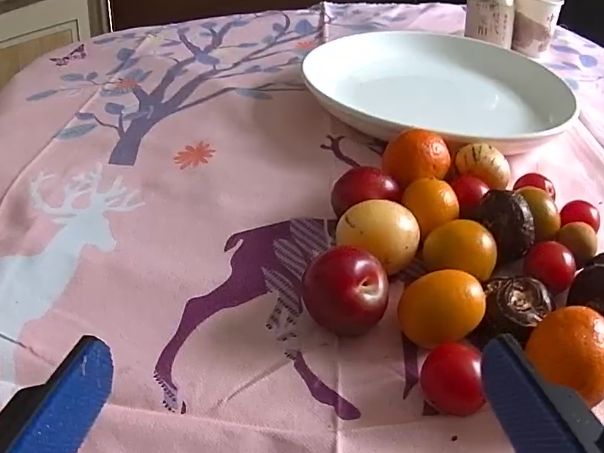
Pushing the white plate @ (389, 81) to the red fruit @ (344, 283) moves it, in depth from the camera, closer
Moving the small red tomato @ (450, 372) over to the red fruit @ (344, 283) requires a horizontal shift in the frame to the left.
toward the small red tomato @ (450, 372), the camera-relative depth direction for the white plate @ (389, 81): closer
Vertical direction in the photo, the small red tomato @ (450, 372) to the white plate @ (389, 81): up.
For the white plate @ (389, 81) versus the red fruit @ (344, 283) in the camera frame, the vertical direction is up.
